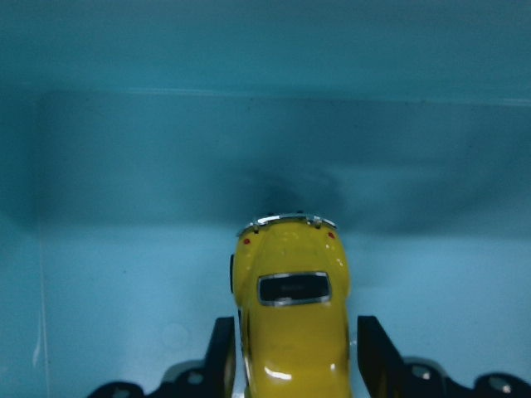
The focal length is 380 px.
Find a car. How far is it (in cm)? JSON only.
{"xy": [290, 279], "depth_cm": 12.8}
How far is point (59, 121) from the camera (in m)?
0.17
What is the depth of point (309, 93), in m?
0.16
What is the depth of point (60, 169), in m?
0.17
